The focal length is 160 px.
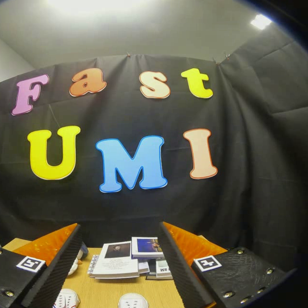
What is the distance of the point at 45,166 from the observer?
0.711 m

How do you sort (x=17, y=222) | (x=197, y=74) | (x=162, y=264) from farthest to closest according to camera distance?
(x=197, y=74) → (x=17, y=222) → (x=162, y=264)

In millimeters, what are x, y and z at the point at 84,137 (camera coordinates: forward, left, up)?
(778, 367, 105)

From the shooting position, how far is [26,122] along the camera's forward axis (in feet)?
2.414

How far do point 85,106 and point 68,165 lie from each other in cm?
40.9

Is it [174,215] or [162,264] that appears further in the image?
[174,215]

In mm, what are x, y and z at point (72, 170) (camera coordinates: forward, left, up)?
(739, 420, -95)

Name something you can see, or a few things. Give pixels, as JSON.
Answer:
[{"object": "wooden table", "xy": [102, 296]}]

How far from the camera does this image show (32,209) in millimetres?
662

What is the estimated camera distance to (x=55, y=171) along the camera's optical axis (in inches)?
28.27

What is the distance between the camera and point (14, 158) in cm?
68.1

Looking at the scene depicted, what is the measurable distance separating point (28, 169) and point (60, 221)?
1.306 feet

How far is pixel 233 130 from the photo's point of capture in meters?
0.894

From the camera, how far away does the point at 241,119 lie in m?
0.898

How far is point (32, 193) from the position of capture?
2.219 feet

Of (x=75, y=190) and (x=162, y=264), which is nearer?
(x=162, y=264)

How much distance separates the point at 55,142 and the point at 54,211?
0.453 metres

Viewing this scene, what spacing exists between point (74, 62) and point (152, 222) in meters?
1.332
